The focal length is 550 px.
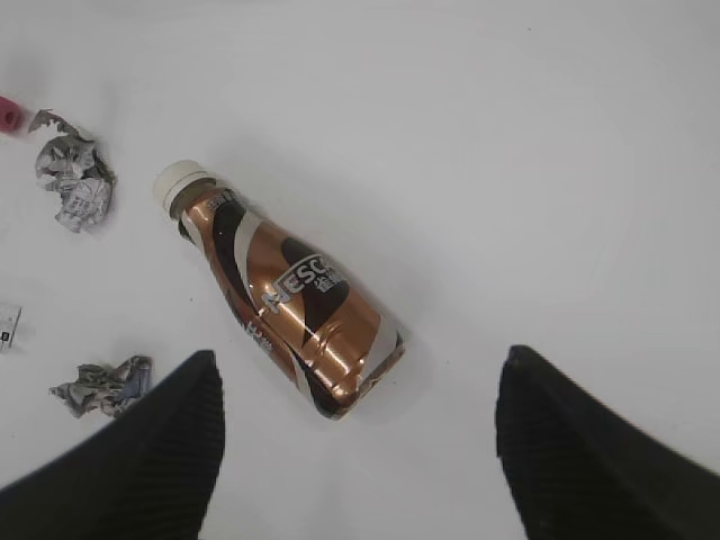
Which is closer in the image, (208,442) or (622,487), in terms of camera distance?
(622,487)

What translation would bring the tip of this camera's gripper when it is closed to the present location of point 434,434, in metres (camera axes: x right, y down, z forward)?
(0.042, 0.079, 0.189)

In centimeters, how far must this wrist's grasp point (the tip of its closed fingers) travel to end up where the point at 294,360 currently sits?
15.5

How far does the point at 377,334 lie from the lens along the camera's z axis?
27.2 cm

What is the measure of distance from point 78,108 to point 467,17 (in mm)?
255

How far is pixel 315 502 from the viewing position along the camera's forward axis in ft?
1.025

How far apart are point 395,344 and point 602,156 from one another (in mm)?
166

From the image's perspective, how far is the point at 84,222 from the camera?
0.343 meters

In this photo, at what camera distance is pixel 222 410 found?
0.117 meters

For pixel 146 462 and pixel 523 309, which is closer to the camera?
pixel 146 462

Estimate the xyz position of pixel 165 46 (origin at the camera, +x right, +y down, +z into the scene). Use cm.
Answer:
(-12.8, -13.2, 36.1)

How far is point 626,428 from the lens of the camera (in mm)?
86

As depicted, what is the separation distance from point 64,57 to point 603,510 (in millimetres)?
406

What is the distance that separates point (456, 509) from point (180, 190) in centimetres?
23.1

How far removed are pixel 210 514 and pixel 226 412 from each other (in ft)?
0.187

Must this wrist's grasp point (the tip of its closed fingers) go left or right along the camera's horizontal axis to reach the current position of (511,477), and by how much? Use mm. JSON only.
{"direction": "right", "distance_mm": 31}

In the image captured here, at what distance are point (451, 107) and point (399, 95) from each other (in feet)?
0.107

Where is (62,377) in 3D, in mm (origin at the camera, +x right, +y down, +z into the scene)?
(-182, 78, 337)

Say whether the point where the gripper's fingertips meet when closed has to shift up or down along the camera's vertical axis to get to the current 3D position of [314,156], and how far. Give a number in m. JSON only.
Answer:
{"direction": "up", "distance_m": 0.082}

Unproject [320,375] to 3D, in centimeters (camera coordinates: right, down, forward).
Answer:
(-2.0, 6.1, 26.5)

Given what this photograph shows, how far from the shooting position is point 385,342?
27.1 centimetres

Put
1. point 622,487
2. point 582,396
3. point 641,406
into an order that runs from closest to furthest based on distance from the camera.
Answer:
point 622,487 < point 582,396 < point 641,406

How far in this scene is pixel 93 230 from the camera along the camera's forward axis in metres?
0.349

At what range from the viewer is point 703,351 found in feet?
0.990

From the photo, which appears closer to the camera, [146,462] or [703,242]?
[146,462]

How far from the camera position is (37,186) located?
0.357 meters

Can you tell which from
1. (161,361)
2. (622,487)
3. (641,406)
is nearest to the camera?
(622,487)
